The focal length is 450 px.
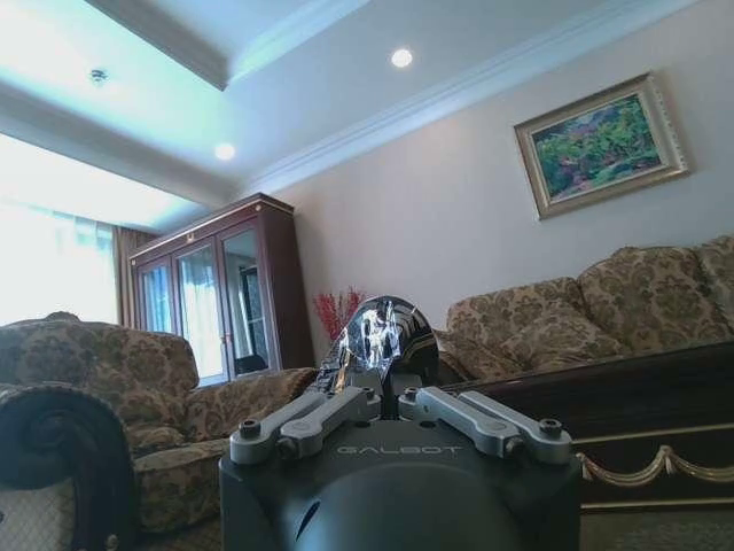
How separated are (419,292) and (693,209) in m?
1.613

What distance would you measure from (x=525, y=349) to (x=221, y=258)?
7.577 ft

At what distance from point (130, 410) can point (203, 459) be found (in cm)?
55.2

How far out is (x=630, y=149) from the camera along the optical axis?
254.7 cm

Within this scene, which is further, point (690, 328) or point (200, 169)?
point (200, 169)

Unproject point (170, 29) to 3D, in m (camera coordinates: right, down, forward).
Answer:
(-1.062, -1.390, 2.463)

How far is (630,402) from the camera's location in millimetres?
637

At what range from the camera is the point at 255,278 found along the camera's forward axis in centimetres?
331.5

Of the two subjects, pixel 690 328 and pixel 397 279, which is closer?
pixel 690 328

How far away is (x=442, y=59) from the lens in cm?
292.2

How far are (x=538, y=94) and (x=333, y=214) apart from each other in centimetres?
164.5

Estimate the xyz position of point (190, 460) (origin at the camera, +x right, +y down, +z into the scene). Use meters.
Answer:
(-0.463, 0.491, 1.209)

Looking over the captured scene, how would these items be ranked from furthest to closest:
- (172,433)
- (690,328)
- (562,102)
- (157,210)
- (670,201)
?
(157,210), (562,102), (670,201), (690,328), (172,433)

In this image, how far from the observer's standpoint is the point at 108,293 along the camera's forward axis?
3.730m

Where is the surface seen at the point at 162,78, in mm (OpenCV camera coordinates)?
(-1203, -1213, 2682)

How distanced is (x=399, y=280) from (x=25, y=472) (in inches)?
96.64

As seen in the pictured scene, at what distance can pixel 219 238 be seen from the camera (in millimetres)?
3476

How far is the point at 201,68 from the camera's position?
269.1cm

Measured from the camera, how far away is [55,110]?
2.799m

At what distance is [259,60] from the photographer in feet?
8.764

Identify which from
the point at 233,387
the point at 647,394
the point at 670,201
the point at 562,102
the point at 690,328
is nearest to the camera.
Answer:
the point at 647,394

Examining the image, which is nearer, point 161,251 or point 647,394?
point 647,394

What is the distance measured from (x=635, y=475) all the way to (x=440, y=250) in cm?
245.6
